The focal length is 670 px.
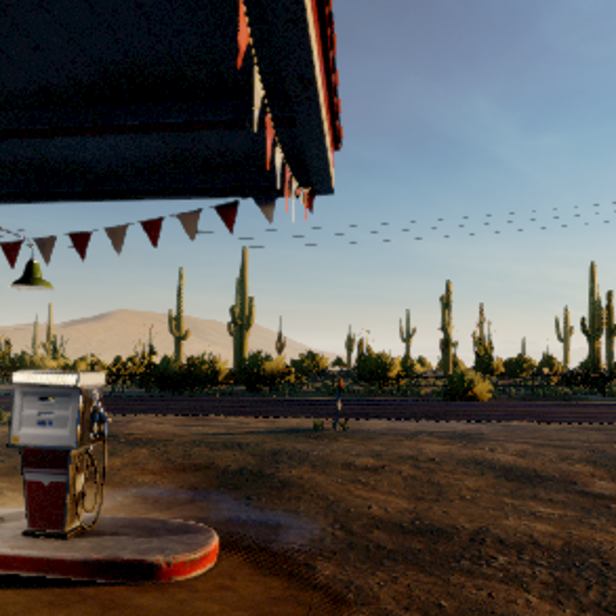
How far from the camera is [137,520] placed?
6.72 meters

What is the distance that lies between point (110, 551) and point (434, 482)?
5390 millimetres

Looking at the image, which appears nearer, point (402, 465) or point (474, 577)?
point (474, 577)

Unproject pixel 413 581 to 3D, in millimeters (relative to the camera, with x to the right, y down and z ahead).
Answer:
(863, 2355, 5782)

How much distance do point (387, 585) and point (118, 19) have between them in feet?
16.1

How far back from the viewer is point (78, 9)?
4.65 m

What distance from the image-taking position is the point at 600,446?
12.8 metres

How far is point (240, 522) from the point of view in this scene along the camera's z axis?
7585 mm

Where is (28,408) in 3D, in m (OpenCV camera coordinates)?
(-2.62, 0.95, 5.96)

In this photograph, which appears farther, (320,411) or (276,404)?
(276,404)

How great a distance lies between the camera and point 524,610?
5148 mm

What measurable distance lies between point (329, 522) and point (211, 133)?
4502 mm

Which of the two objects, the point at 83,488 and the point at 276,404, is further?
the point at 276,404

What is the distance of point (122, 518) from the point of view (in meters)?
6.78

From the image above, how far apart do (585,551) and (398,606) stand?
2.41 meters

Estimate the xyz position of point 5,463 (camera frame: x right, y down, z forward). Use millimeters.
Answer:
(-4906, 2523, 10237)

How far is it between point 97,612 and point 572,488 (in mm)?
7007

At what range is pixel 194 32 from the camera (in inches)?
198

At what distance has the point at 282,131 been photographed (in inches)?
284

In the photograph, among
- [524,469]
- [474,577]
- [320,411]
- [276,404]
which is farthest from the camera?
[276,404]

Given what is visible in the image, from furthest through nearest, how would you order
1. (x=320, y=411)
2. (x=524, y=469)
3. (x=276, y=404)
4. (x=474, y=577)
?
1. (x=276, y=404)
2. (x=320, y=411)
3. (x=524, y=469)
4. (x=474, y=577)

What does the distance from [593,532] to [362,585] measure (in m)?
3.12

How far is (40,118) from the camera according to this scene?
6.39 metres
